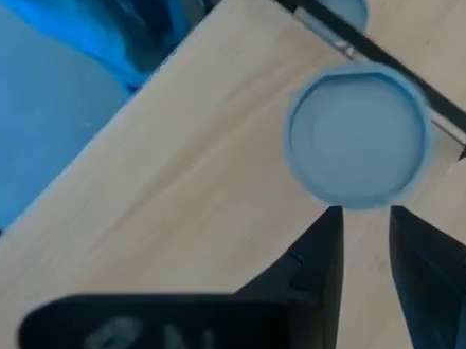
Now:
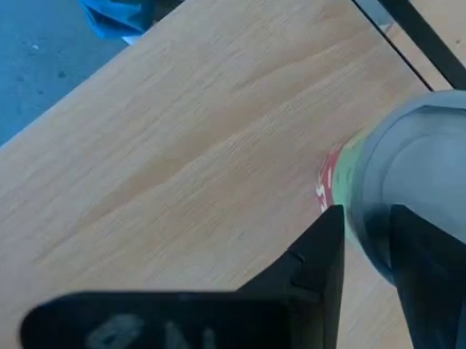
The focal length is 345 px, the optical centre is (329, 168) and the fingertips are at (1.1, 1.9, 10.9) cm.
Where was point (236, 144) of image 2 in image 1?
[232, 141]
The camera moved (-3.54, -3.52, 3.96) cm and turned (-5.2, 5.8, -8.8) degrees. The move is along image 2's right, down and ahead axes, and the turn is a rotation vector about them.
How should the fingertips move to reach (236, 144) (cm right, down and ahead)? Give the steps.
In image 1: (232, 141)
Lens distortion: small
Without the rotation = (232, 141) rotated by (5.2, -5.8, 8.8) degrees = (200, 90)
Disparity in y = 90 - 144 = -54 px
Pixels from centre = 90 - 168 = -78 px
Depth = (focal length * move down - pixels from centre * move ahead) / disparity = (345 * (-3.52) - (-78) * 3.96) / (-54) = (-1214.4 - (-308.88)) / (-54) = -905.52 / (-54) = 16.8 cm
Right of the camera = (x - centre x) * depth / focal length = (236 - 329) * 16.8 / 345 = -4.5 cm
Down from the camera = (y - centre y) * depth / focal length = (144 - 168) * 16.8 / 345 = -1.2 cm
Offset = (right, down, depth) - fingertips = (-4.5, -1.2, 16.8) - (1.1, 1.9, 10.9) = (-5.6, -3.1, 5.9) cm
Would the fingertips close on that exact spot? no
